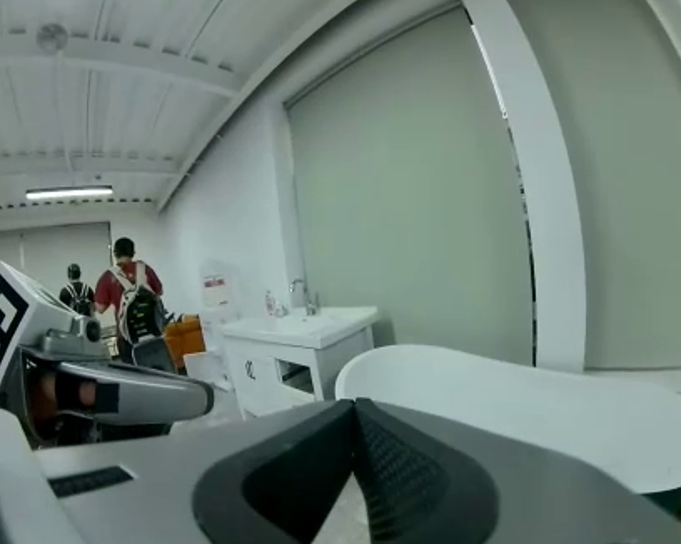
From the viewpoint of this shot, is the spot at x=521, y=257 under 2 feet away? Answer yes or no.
No.

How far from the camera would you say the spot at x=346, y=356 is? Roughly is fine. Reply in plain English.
The camera is 4 feet from the spot at x=346, y=356.

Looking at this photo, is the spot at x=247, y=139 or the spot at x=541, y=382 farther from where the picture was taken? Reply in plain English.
Farther: the spot at x=247, y=139

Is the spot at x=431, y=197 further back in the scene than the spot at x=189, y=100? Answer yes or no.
No.

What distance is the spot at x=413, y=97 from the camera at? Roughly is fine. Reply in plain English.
Depth: 4 feet.

